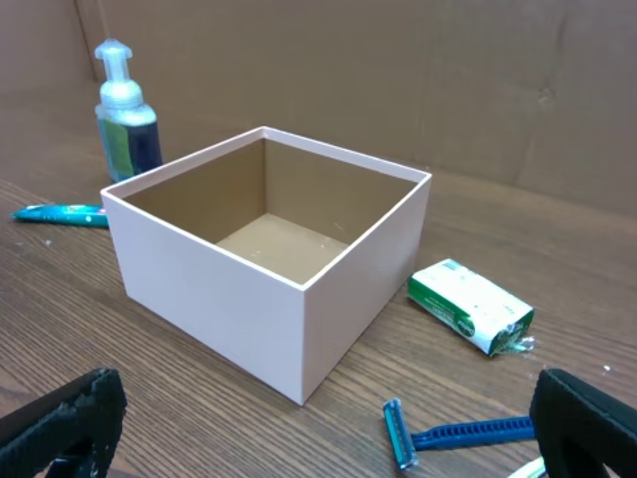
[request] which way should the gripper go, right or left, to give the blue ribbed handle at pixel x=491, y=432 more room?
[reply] left
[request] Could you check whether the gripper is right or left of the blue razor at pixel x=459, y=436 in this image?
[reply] left
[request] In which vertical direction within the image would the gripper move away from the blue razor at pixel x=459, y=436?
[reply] up
